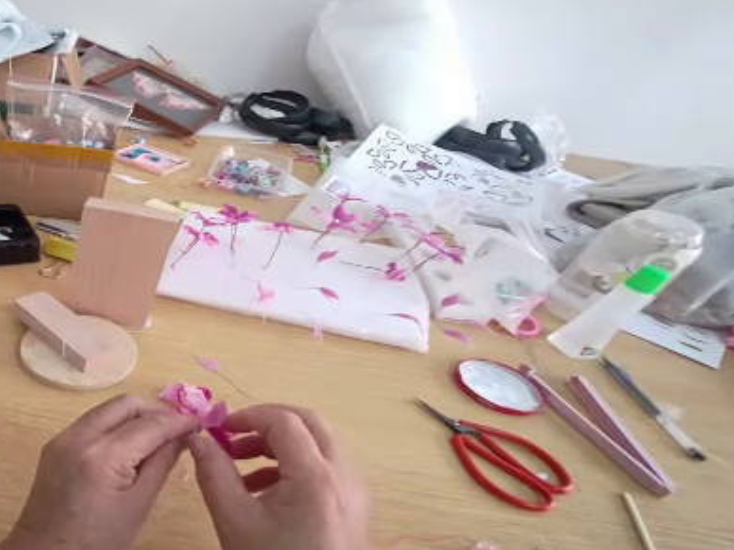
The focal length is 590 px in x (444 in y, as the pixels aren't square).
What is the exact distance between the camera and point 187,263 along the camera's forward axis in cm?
60.4

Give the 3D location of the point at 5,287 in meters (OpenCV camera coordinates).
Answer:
(-0.323, 0.023, 0.481)

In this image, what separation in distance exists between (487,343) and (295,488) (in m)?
0.423

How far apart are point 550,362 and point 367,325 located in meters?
0.201

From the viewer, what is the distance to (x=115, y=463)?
0.265 metres

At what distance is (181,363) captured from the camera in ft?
1.607

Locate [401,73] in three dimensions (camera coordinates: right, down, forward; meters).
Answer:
(0.062, -0.492, 1.141)

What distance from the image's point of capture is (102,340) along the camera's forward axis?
436 mm

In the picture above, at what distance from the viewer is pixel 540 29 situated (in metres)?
1.246

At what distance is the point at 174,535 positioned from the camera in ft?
1.206

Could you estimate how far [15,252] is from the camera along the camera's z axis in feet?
1.691

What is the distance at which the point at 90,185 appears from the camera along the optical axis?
586 millimetres

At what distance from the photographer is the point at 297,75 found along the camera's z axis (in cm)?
120.8

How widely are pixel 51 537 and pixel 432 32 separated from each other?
48.15 inches

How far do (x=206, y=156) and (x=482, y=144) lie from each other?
0.546m

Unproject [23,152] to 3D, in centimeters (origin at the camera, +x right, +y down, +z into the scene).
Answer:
(-35.0, -16.8, 53.8)
